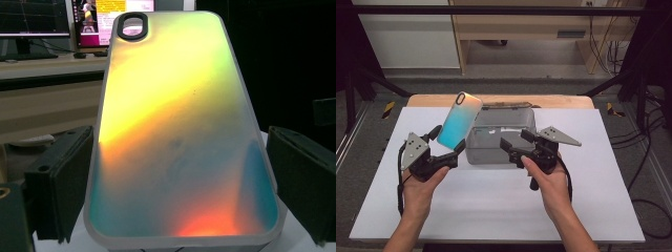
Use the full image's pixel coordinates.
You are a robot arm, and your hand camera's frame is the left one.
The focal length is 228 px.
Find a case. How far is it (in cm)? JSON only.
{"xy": [180, 130], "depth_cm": 9.5}
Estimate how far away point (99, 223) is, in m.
0.077
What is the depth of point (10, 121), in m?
1.222
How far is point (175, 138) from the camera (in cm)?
9.3
